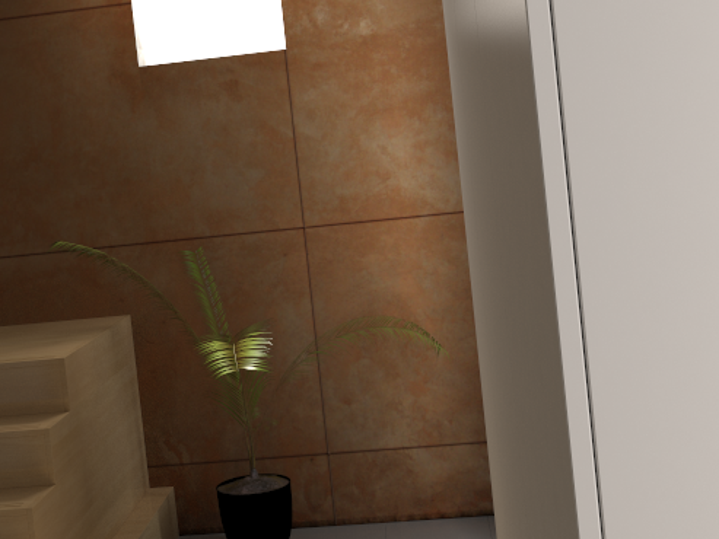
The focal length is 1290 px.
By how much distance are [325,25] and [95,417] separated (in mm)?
1769

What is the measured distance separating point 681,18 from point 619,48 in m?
0.06

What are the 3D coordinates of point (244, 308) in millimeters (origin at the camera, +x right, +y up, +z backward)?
(-465, -156, -5207)

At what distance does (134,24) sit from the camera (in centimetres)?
512

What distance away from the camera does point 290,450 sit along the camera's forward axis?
5.26m

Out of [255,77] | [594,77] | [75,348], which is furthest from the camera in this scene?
[255,77]

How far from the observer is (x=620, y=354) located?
114 cm

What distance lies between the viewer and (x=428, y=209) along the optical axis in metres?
5.14

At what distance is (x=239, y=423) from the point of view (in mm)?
4851

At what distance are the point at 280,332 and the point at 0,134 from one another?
141 centimetres

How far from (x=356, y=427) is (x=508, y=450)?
292 centimetres

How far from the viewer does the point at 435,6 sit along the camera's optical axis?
505 cm

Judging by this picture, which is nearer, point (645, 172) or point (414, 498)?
point (645, 172)

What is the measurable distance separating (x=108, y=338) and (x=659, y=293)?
391cm

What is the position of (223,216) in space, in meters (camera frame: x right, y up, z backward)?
(-0.55, 0.21, -5.17)

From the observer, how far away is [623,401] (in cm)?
115

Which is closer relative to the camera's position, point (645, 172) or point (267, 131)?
point (645, 172)

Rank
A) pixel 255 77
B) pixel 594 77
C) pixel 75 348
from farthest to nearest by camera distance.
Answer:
pixel 255 77 → pixel 75 348 → pixel 594 77

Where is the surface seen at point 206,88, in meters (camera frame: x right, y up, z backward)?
(-0.61, 0.73, -5.12)

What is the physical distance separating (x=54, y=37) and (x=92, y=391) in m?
1.51

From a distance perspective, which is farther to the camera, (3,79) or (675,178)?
(3,79)

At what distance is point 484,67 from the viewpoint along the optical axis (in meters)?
1.82

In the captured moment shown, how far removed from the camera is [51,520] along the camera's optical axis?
396 centimetres
